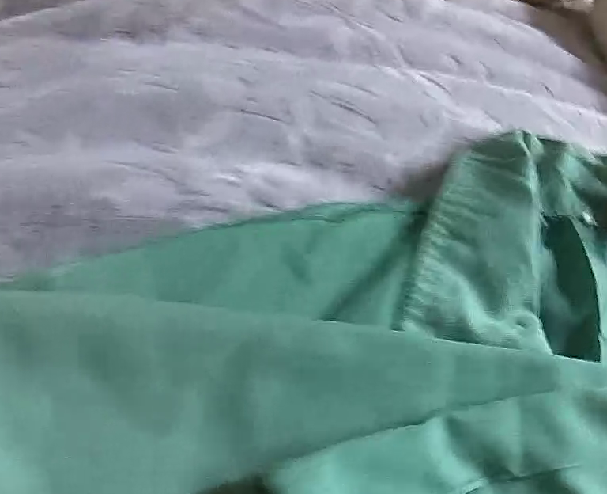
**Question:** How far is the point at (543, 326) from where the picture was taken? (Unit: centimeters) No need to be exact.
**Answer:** 18 cm.

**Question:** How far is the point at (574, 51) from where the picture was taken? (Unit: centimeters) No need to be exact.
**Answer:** 38 cm.

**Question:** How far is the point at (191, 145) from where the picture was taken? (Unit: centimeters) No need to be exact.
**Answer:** 22 cm.

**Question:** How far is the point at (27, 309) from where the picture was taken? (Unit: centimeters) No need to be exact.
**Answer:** 15 cm.

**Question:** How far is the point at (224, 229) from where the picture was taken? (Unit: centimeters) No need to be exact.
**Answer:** 18 cm.

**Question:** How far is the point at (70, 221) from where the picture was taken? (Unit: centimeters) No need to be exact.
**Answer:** 19 cm.

